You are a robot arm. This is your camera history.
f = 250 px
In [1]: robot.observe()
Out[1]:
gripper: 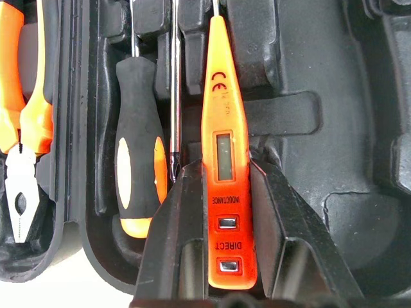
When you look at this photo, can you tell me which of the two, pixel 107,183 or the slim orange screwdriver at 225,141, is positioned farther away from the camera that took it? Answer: pixel 107,183
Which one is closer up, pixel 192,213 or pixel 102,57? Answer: pixel 192,213
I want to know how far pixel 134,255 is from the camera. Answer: ~116 millimeters
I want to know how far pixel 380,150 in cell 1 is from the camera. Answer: ~96 millimeters
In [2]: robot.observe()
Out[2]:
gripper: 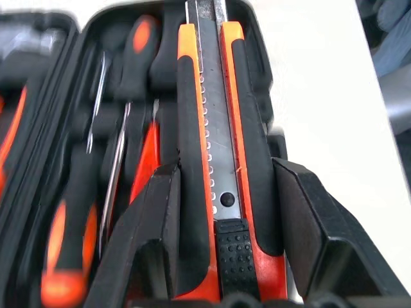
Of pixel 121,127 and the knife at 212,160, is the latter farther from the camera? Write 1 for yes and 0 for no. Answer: 0
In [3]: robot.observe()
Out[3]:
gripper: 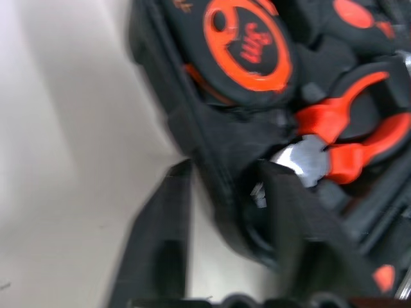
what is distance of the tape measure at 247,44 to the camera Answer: ~99 millimeters
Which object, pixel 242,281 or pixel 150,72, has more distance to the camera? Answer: pixel 242,281
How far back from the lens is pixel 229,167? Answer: ~92 millimeters
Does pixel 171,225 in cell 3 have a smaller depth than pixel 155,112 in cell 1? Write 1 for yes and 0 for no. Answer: 1
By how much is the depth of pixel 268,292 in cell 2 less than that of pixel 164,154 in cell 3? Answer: 34 millimeters
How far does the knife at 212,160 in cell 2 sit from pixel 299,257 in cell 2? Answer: ~45 millimeters
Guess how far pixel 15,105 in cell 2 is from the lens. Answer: ~178 millimeters
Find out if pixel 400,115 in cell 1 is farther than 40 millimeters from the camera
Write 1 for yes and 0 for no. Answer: 1
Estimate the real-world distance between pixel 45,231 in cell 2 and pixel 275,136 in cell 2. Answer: ~133 millimeters
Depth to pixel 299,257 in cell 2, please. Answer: ~68 millimeters
